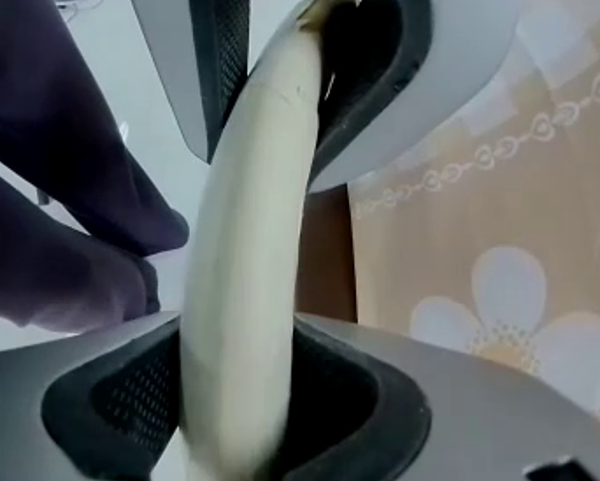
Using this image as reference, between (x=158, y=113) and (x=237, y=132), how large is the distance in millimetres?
899

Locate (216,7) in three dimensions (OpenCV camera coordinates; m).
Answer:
(-0.020, -0.063, 0.052)

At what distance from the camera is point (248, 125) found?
0.083 meters

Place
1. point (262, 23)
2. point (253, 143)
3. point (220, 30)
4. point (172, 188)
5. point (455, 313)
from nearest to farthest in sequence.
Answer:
point (220, 30)
point (253, 143)
point (455, 313)
point (172, 188)
point (262, 23)

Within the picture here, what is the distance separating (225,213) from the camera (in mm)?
78

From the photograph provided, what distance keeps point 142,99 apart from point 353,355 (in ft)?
3.303

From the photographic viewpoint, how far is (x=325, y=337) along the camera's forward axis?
90 mm

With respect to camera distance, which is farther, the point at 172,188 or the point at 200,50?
the point at 172,188

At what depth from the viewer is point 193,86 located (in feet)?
0.233

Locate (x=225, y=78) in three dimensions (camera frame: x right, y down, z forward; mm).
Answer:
(-23, -52, 72)

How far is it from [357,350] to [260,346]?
2.9cm

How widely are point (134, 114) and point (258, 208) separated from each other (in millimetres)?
939

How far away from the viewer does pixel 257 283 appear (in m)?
0.075

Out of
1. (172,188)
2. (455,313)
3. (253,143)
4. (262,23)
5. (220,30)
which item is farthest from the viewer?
(262,23)

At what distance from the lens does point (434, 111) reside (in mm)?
69

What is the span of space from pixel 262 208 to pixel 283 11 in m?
1.354

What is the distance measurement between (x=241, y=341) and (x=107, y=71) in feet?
3.691

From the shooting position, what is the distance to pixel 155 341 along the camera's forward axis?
0.249 ft

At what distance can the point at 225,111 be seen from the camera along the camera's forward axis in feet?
0.263

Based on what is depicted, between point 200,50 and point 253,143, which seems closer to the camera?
point 200,50

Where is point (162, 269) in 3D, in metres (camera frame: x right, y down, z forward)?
(-0.384, 0.094, 0.690)

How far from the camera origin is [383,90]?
0.215 ft

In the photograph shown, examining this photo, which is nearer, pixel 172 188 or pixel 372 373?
pixel 372 373
